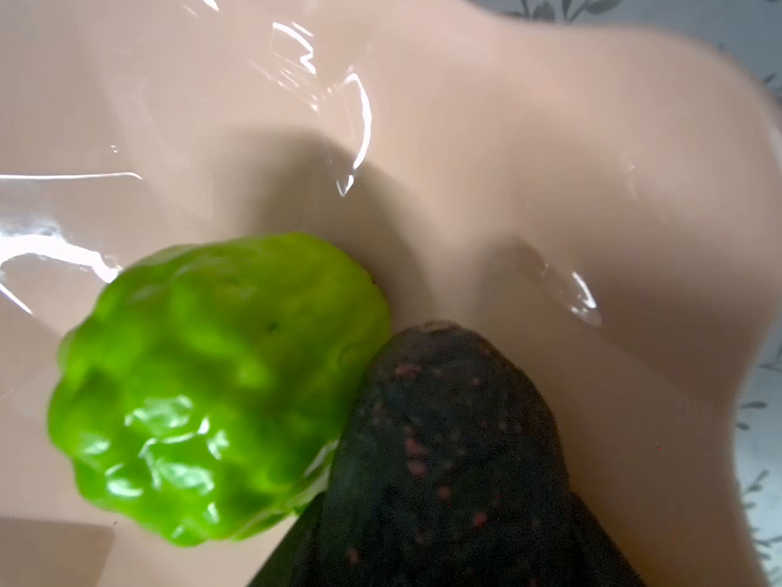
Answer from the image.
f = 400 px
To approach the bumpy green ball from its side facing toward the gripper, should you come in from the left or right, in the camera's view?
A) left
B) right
B
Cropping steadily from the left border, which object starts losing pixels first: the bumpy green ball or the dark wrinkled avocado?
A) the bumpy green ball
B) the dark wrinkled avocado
A
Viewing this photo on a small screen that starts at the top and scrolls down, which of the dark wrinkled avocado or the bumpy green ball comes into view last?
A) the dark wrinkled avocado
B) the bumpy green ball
A
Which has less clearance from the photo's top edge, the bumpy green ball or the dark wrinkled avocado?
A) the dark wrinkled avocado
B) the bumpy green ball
B
